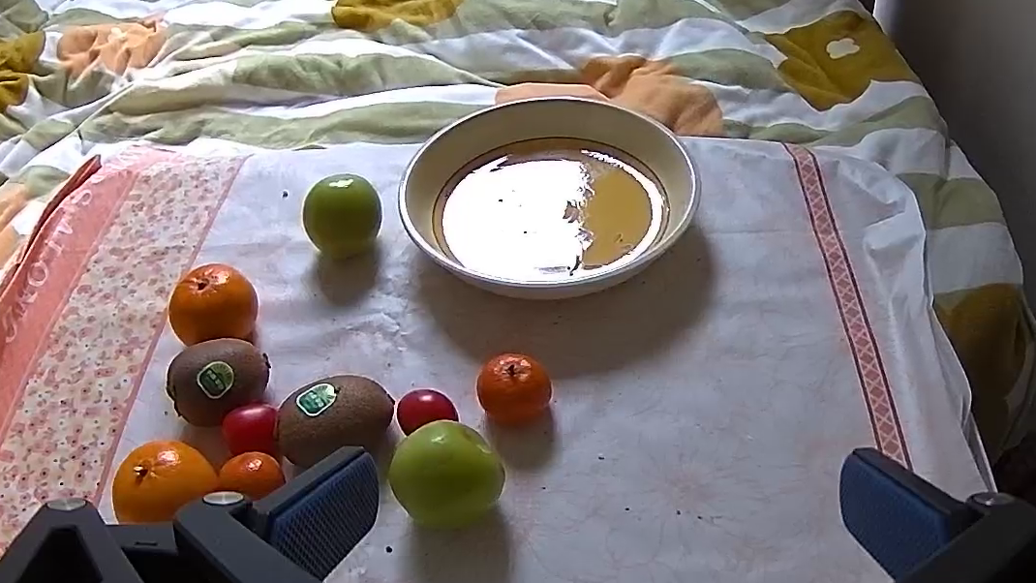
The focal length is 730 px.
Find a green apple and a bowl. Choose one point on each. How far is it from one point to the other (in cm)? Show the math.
Green apple: at (445, 473), depth ≈ 32.2 cm
Bowl: at (553, 127), depth ≈ 55.5 cm
Difference across the image ≈ 21.2 cm
Depth difference = 55.5 − 32.2 = 23.3 cm
Distance = √(difference across the image² + depth difference²) = √(21.2² + 23.3²) = 31.5 cm
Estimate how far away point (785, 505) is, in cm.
35.6
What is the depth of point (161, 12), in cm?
113.2
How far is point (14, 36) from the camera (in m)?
1.049
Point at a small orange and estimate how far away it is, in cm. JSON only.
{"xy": [214, 302], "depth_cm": 39.8}
